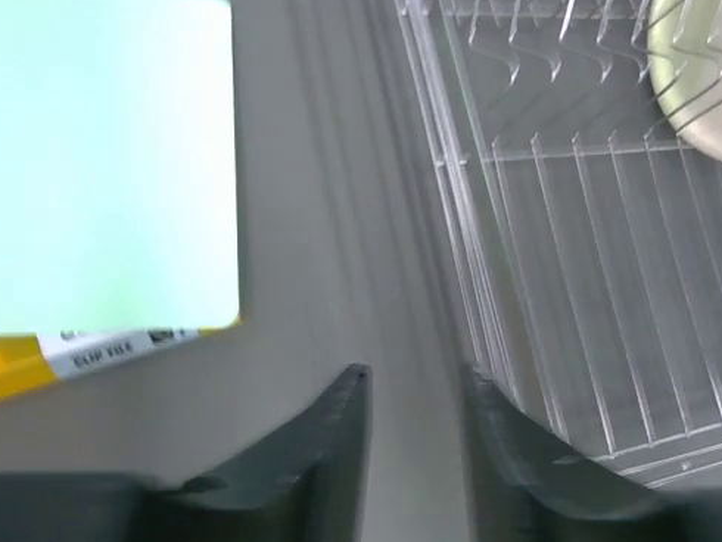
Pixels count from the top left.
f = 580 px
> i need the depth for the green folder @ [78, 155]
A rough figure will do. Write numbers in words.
three hundred twenty-eight millimetres
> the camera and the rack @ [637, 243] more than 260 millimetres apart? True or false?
true
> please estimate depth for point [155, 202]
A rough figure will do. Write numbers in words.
three hundred twenty-seven millimetres
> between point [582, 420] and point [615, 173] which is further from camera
point [615, 173]
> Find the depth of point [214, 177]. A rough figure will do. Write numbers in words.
three hundred thirty-nine millimetres
